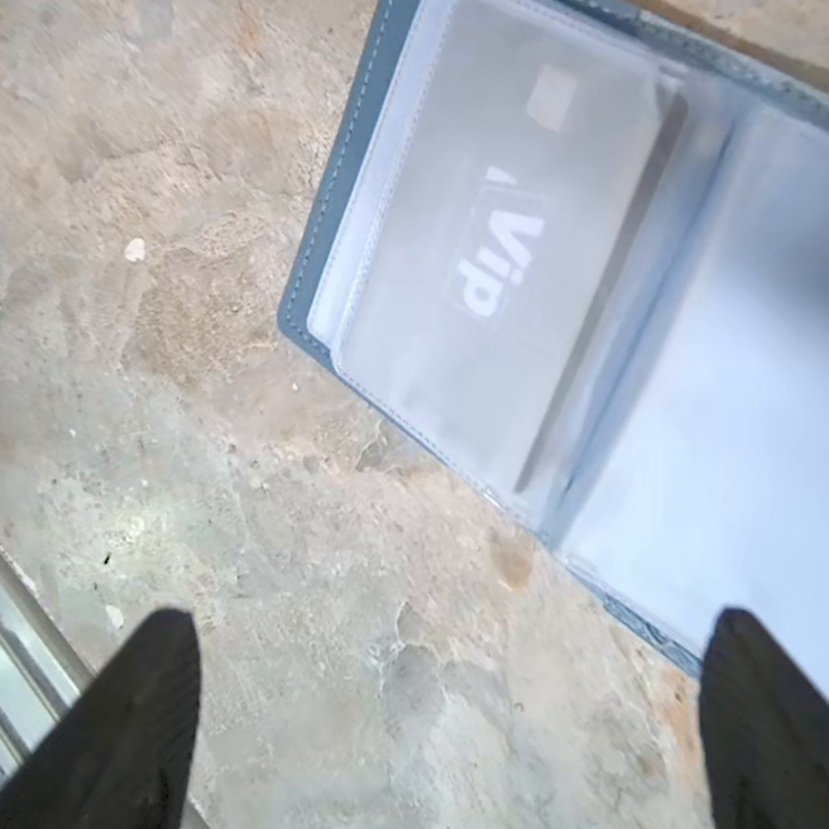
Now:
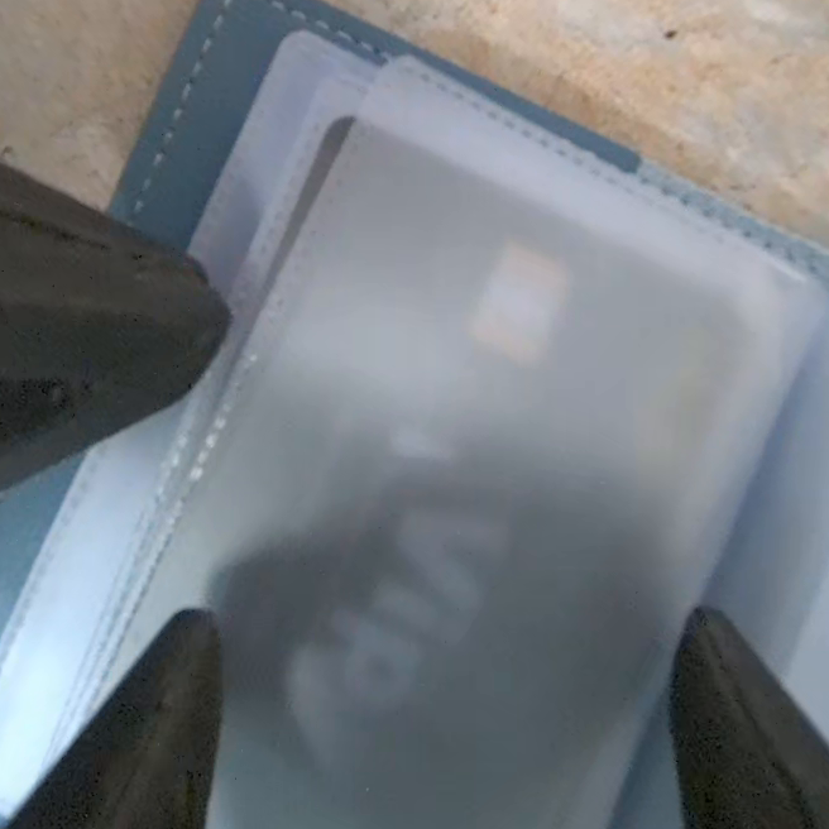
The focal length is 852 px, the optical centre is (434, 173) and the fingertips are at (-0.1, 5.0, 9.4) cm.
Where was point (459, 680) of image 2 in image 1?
[520, 304]
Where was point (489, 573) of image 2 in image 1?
[535, 246]
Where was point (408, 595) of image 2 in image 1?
[495, 256]
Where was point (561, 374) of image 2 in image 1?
[574, 137]
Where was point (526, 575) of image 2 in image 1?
[555, 248]
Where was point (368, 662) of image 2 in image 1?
[476, 290]
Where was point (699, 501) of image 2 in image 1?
[654, 214]
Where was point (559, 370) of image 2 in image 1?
[572, 135]
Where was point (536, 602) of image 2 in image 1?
[561, 264]
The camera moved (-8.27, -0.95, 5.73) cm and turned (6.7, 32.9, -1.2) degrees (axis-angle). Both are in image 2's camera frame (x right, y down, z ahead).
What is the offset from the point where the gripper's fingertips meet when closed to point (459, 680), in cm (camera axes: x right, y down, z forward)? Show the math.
Same point in image 1: (520, 304)
Lens distortion: small
Without the rotation = (520, 304) rotated by (-6.7, -32.9, 1.2) degrees = (-13, 430)
Disparity in x = -13 - 459 = -472 px
Pixels from centre = -13 - 434 = -447 px
Depth = (focal length * move right - pixels from centre * move ahead) / disparity = (852 * (-8.27) - (-447) * 5.73) / (-472) = (-7046.04 - (-2561.31)) / (-472) = -4484.73 / (-472) = 9.5 cm
Right of the camera: about 0.3 cm
Down from the camera: about 5.3 cm
From the fingertips = (right, down, depth) - fingertips = (0.3, 5.3, 9.5) - (-0.1, 5.0, 9.4) = (0.4, 0.3, 0.1) cm
Would the fingertips close on that exact spot? yes
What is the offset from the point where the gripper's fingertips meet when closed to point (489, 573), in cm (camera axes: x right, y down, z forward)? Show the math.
Same point in image 1: (535, 246)
Lens distortion: small
Without the rotation = (535, 246) rotated by (-6.7, -32.9, 1.2) degrees = (9, 361)
Disparity in x = 9 - 489 = -480 px
Pixels from centre = 9 - 434 = -425 px
Depth = (focal length * move right - pixels from centre * move ahead) / disparity = (852 * (-8.27) - (-425) * 5.73) / (-480) = (-7046.04 - (-2435.25)) / (-480) = -4610.79 / (-480) = 9.6 cm
Right of the camera: about 0.6 cm
Down from the camera: about 4.2 cm
From the fingertips = (right, down, depth) - fingertips = (0.6, 4.2, 9.6) - (-0.1, 5.0, 9.4) = (0.7, -0.8, 0.2) cm
Would the fingertips close on that exact spot? maybe
